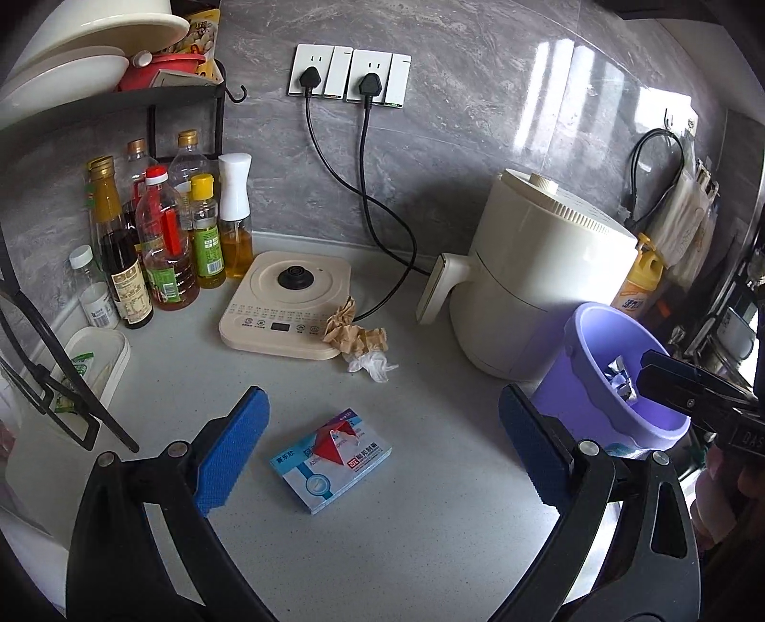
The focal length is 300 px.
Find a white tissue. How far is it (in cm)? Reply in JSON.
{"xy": [373, 361], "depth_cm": 35.9}
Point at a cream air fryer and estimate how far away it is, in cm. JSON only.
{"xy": [545, 253], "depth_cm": 27.5}
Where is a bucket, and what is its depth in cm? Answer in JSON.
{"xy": [574, 392], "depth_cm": 22.4}
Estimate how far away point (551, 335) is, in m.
0.322
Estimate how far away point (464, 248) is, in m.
0.524
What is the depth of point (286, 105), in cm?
36.0
